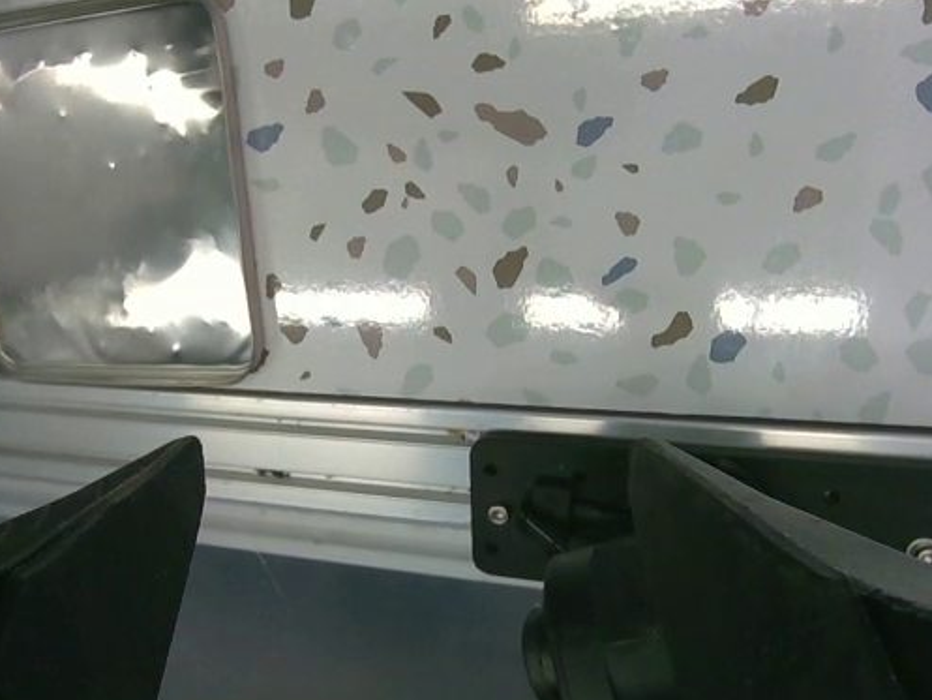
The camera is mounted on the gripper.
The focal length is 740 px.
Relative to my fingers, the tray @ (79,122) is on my left.
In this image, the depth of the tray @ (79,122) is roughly 0.367 metres.
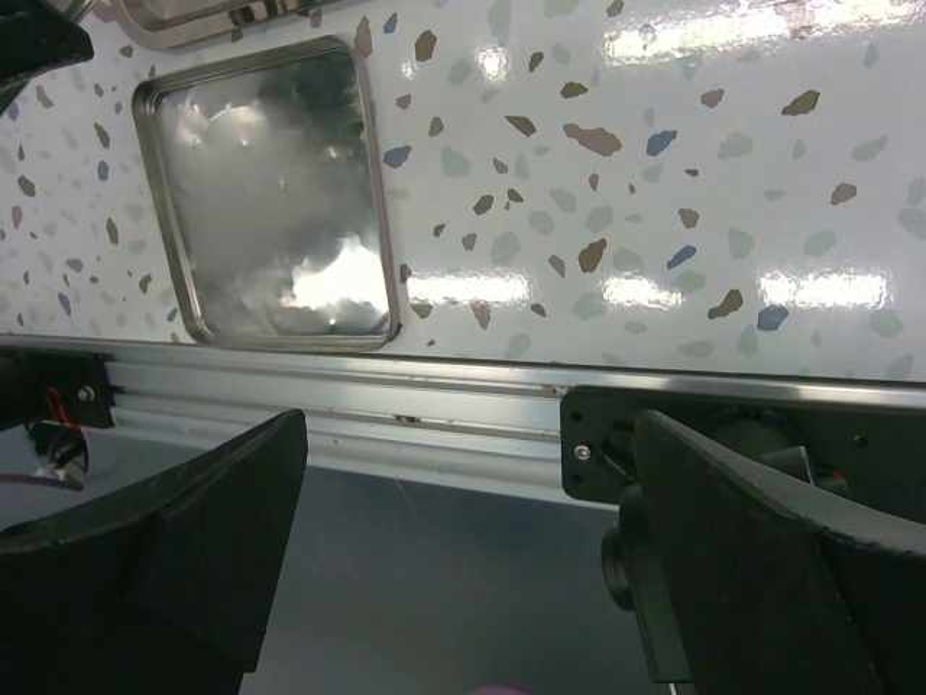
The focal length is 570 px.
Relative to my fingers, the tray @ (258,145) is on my left.
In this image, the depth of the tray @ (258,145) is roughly 0.368 metres.
